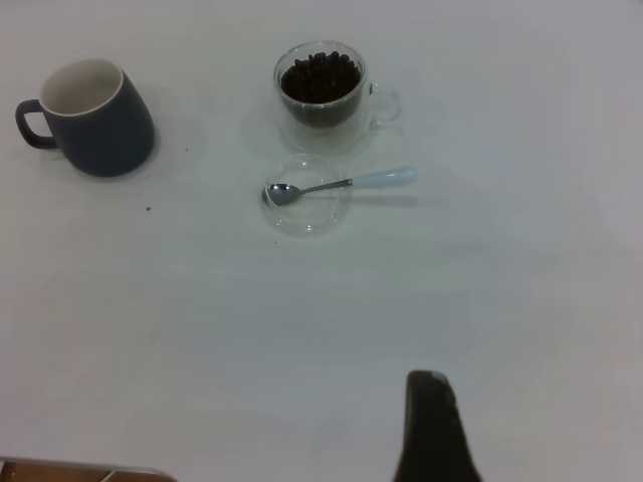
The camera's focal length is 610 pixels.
Point (280,331) further away than point (225,36)?

No

Give me the depth of point (536,259). Reply in plain English.

Its depth is about 52.8 centimeters.

From this vantage point, how far off is point (320,269)? Reply in plain English.

Close to 54.0 centimeters.

depth from camera for point (485,206)
Reply in plain English.

The camera is 56.0 centimeters from point (485,206).

the camera and point (381,206) less than 130 centimeters apart?

Yes

Range to point (327,71)? Reply in plain English.

57.3 centimeters, roughly.

Can you estimate how far point (485,206) is from point (381,206)? Reply in plain English.

Just about 9.5 centimeters.

In three-dimensional space, how far apart are point (225,36) and point (327,71)? Reply in plain English.

My estimate is 19.5 centimeters.

